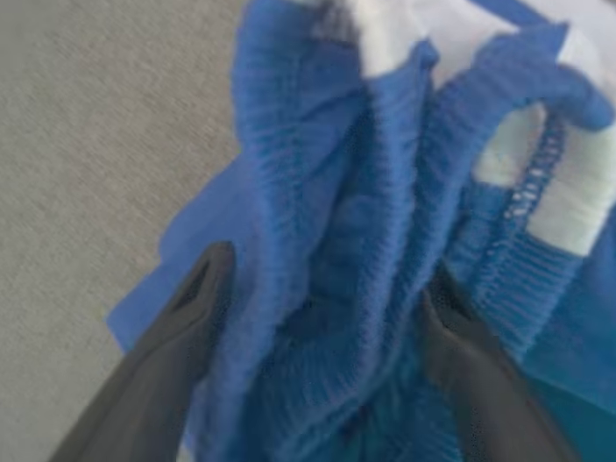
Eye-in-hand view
Check: the point at (161,7) nearer than 8 centimeters to camera? Answer yes or no. -> No
distance from the point at (152,407) to the point at (51,184) in centimetres? Leave out the unit. -> 12.7
Could you figure out which of the point at (152,407) and the point at (51,184) is farther away? -> point at (51,184)
Find the depth of the point at (10,337). Use centimetres. Leave out the unit. -> 17.5
In this photo, does the point at (35,387) lie less than 10 centimeters from the point the shot was taken from? Answer yes or no. -> No
Report the depth value at the point at (89,240). Use centimetres. Leave out the unit. -> 15.7
Give the depth of the point at (58,306) relative to the camera. Use centimetres. Leave out the unit. -> 16.4
